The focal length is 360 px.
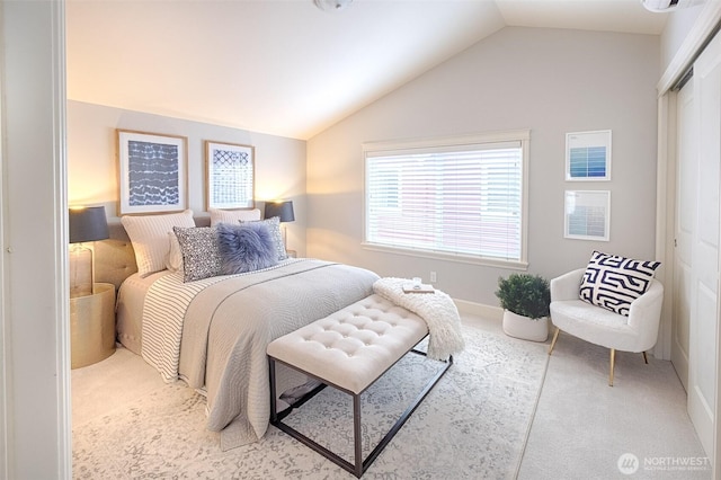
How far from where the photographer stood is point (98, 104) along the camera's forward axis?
292 cm

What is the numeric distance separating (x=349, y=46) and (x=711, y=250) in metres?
2.83

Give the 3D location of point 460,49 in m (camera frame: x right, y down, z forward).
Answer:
(1.00, -1.92, 3.59)

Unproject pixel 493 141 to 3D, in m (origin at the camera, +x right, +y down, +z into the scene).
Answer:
(1.32, -0.98, 3.53)

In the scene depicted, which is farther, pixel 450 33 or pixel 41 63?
pixel 450 33

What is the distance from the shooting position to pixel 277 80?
10.8 ft

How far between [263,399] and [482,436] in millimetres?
1202

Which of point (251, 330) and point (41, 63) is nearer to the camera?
point (41, 63)

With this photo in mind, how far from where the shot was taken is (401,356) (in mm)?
2025

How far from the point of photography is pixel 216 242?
2.89 m

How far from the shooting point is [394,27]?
2996mm

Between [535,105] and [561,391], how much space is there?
2441 millimetres

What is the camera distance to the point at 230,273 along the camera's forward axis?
9.22ft

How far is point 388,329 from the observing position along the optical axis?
2.17 metres

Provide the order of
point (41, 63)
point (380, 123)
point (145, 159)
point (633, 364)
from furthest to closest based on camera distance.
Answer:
1. point (380, 123)
2. point (145, 159)
3. point (633, 364)
4. point (41, 63)

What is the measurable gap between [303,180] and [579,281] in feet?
11.4

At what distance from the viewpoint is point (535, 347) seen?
3.00m

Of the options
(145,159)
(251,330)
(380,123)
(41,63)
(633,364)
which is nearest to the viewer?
(41,63)

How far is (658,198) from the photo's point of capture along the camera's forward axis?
2742 millimetres

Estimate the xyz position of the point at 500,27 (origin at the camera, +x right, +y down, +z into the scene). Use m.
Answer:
(1.33, -2.02, 3.39)

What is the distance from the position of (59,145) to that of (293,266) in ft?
7.89

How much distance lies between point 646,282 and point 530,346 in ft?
3.20

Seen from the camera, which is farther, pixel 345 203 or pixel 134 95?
pixel 345 203
